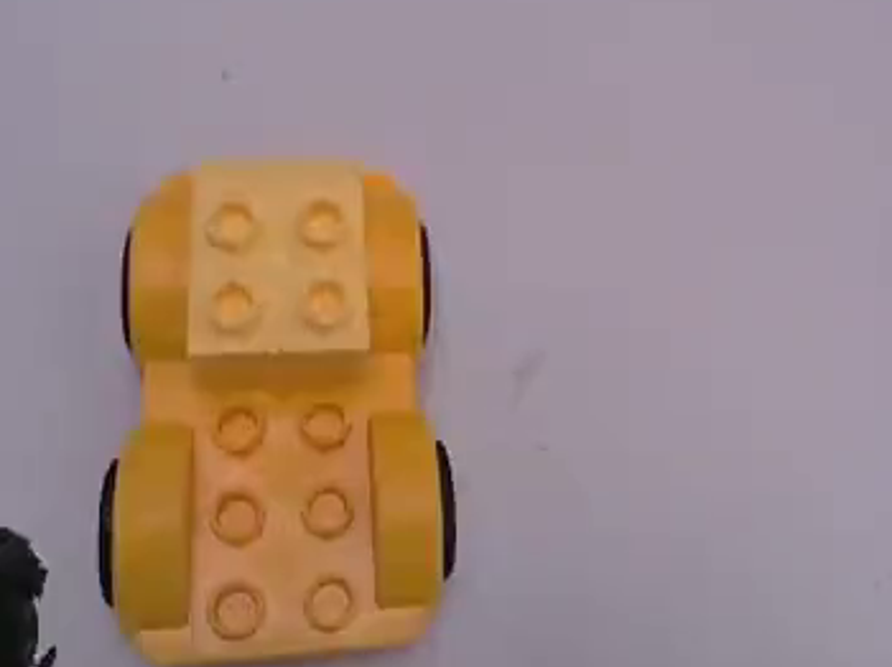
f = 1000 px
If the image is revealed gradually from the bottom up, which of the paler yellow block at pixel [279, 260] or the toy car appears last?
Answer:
the paler yellow block
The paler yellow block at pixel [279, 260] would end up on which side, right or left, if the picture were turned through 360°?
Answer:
left
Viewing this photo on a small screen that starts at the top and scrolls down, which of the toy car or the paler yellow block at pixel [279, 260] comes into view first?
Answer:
the paler yellow block
